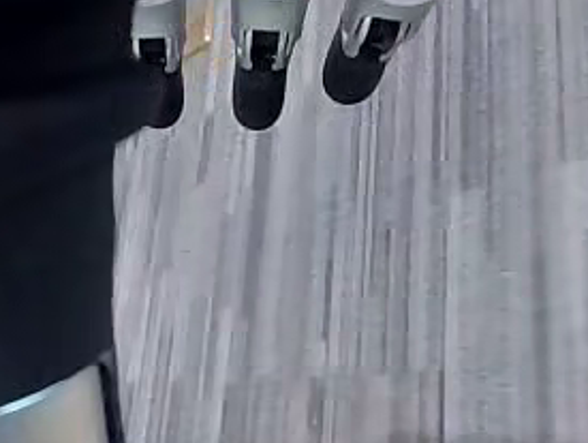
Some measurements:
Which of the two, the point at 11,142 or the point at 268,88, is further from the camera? The point at 268,88.
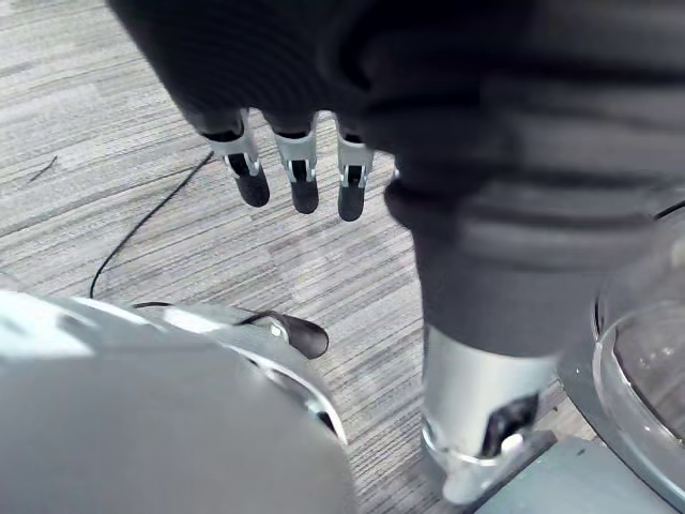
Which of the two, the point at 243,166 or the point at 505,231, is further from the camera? The point at 243,166.
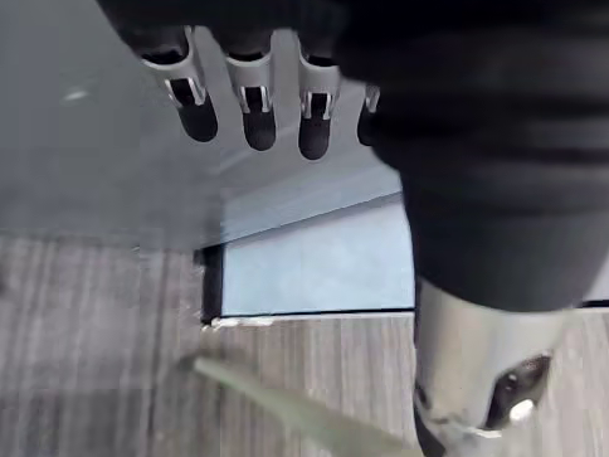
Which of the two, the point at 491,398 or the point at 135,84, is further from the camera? The point at 135,84.
